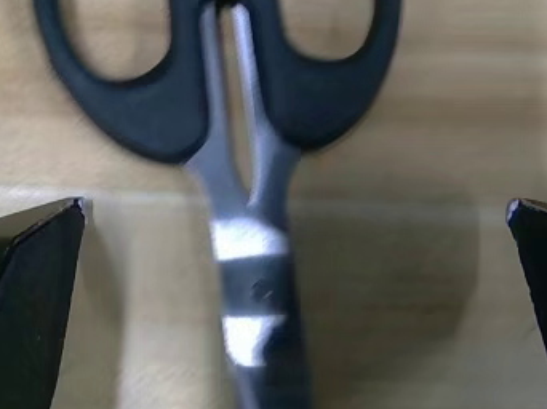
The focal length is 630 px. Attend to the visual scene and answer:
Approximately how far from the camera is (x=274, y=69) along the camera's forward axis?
0.367 feet

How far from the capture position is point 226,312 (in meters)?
0.106

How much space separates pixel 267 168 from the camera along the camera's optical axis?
11.1 centimetres

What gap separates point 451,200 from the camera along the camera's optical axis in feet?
0.386

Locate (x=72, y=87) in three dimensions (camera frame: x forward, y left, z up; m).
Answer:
(0.107, 0.034, 0.020)

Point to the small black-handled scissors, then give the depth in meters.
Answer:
[216,43], 0.112 meters

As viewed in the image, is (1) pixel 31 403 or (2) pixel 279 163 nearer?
(1) pixel 31 403

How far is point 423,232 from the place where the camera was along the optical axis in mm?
116

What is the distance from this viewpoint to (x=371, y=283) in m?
0.113

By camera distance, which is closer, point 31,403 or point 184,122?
point 31,403

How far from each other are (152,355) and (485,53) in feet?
0.274

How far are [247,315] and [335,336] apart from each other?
16 millimetres

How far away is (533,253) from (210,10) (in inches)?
2.68

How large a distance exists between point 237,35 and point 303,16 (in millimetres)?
14

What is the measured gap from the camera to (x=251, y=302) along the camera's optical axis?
0.106 meters

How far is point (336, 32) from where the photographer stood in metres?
0.120

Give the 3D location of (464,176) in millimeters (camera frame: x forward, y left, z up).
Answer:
(118, -35, 5)
